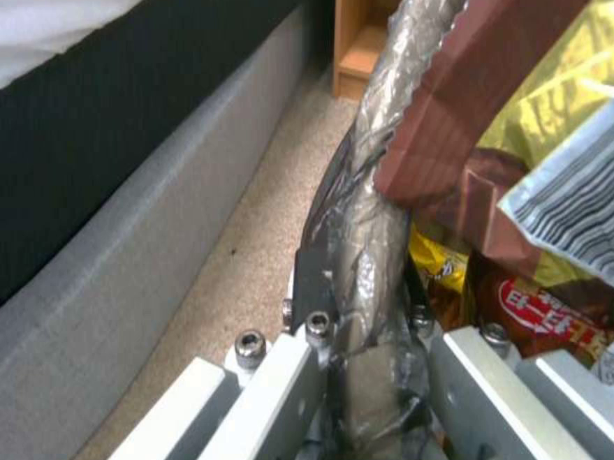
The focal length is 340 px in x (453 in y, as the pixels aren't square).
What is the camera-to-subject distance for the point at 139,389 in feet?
1.51

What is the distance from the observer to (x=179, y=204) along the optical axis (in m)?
0.46

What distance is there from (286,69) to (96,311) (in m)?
0.53

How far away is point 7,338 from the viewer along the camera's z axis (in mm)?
302

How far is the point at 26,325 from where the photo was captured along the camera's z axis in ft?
1.02

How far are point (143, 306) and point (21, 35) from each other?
25.8 centimetres

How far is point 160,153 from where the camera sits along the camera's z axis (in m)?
0.43

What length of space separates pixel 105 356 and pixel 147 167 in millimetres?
175

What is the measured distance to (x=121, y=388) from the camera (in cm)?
44.3

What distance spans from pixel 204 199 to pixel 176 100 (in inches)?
4.76

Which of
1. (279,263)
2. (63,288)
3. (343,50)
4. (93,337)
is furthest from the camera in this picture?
(343,50)

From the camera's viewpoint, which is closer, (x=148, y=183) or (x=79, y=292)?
(x=79, y=292)

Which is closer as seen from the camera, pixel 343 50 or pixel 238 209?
pixel 238 209

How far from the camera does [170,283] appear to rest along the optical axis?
18.97 inches

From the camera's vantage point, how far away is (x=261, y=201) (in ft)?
2.16

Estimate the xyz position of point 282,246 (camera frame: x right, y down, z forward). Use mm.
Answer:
(-43, 21, 599)

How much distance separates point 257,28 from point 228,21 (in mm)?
87

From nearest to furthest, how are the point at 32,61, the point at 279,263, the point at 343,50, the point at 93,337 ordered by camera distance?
the point at 32,61, the point at 93,337, the point at 279,263, the point at 343,50

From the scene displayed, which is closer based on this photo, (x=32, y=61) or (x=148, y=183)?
(x=32, y=61)

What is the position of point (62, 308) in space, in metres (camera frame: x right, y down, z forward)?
(-0.239, 0.058, 0.330)

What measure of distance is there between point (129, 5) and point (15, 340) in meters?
0.26

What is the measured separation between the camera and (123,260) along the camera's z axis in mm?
381

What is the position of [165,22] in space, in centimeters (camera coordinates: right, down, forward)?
(-15.6, -17.0, 37.7)
